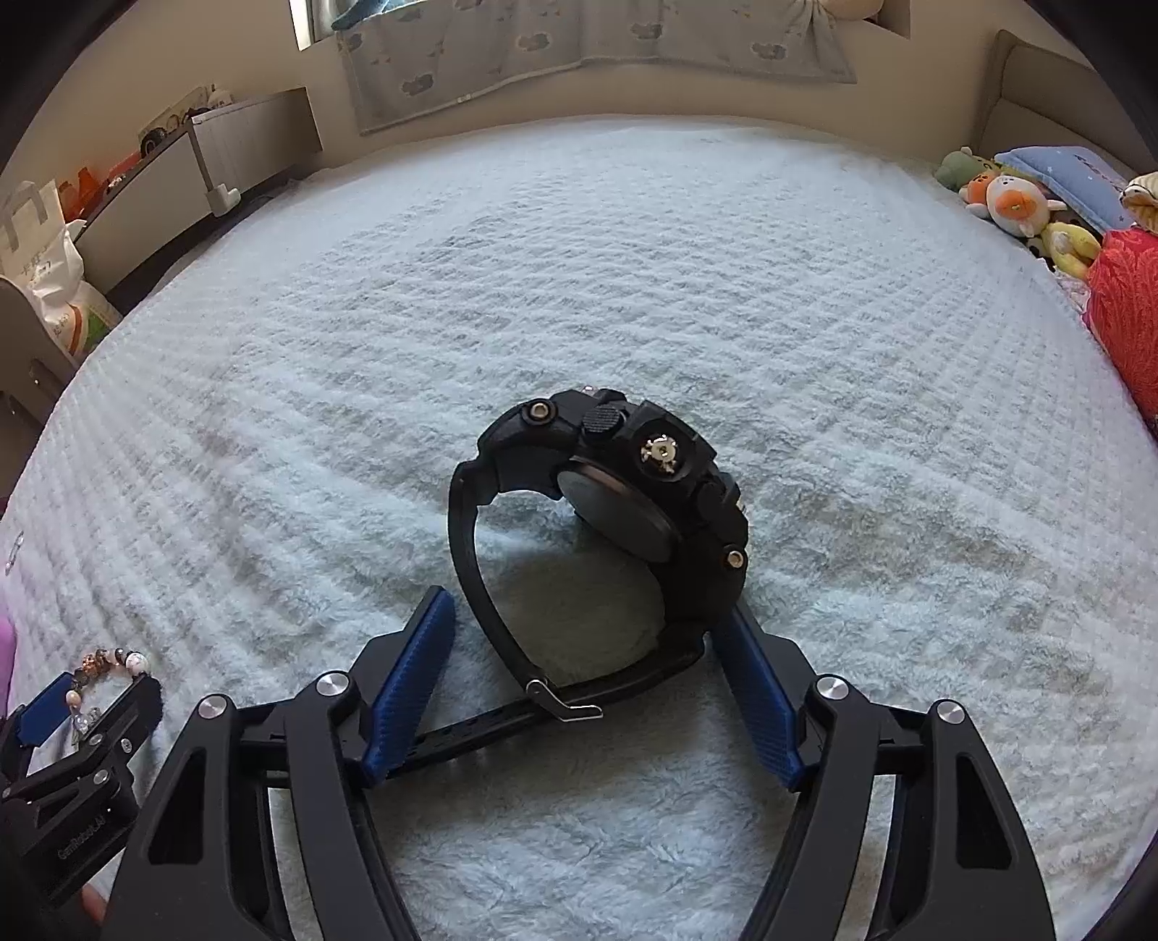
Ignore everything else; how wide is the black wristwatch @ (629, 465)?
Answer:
Around 61 mm.
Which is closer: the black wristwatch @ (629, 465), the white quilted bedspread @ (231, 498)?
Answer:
The black wristwatch.
